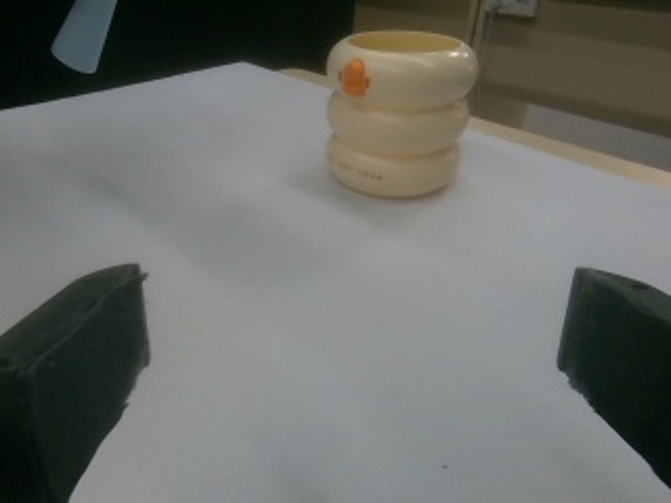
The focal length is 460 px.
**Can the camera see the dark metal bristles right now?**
no

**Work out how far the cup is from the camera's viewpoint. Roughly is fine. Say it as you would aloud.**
two hundred ninety-seven millimetres

